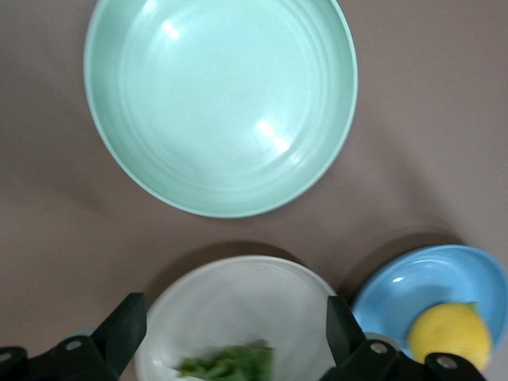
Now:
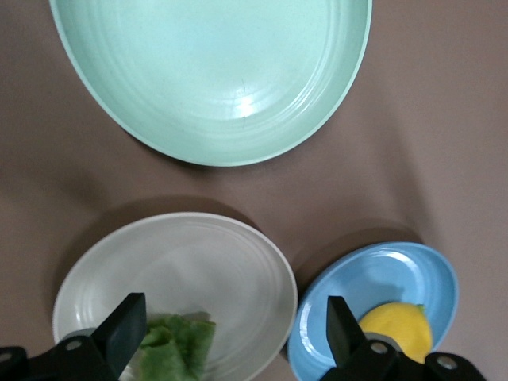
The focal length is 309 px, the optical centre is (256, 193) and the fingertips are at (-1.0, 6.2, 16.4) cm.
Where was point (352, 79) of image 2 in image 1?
[351, 114]
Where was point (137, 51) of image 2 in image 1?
[163, 135]
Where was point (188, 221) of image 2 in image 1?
[232, 264]
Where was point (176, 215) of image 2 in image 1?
[220, 262]
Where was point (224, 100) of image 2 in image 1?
[242, 156]
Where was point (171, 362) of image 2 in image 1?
out of view
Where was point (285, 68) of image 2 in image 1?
[289, 116]
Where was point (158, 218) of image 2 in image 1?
[205, 268]
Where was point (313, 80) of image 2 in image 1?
[317, 120]
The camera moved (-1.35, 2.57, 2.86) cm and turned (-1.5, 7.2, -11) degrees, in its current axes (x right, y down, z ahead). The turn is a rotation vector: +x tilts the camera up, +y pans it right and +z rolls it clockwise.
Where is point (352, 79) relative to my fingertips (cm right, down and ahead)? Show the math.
In image 1: (351, 114)
Lens distortion: small
Without the rotation = (351, 114) rotated by (1.5, -7.2, 11) degrees = (324, 124)
Shift in y = 124 - 79 = 45 px
Pixels from centre = 124 - 193 = -69 px
Depth = (focal length * move down - pixels from centre * move ahead) / shift = (309 * 2.57 - (-69) * 2.86) / 45 = (794.13 - (-197.34)) / 45 = 991.47 / 45 = 22.0 cm
Right of the camera = (x - centre x) * depth / focal length = (352 - 256) * 22.0 / 309 = 6.8 cm
Down from the camera = (y - centre y) * depth / focal length = (79 - 193) * 22.0 / 309 = -8.1 cm
From the fingertips = (right, down, depth) - fingertips = (6.8, -8.1, 22.0) - (-1.0, 6.2, 16.4) = (7.8, -14.3, 5.6) cm
Would closing now pinch that exact spot? no
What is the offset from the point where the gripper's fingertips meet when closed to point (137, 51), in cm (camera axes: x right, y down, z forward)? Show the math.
In image 1: (163, 135)
Lens distortion: small
Without the rotation = (163, 135) rotated by (1.5, -7.2, 11) degrees = (133, 102)
Shift in y = 102 - 51 = 51 px
Pixels from centre = 102 - 193 = -91 px
Depth = (focal length * move down - pixels from centre * move ahead) / shift = (309 * 2.57 - (-91) * 2.86) / 51 = (794.13 - (-260.26)) / 51 = 1054.39 / 51 = 20.7 cm
Right of the camera = (x - centre x) * depth / focal length = (137 - 256) * 20.7 / 309 = -8.0 cm
Down from the camera = (y - centre y) * depth / focal length = (51 - 193) * 20.7 / 309 = -9.5 cm
From the fingertips = (right, down, depth) - fingertips = (-8.0, -9.5, 20.7) - (-1.0, 6.2, 16.4) = (-7.0, -15.7, 4.3) cm
Would closing now pinch that exact spot? no
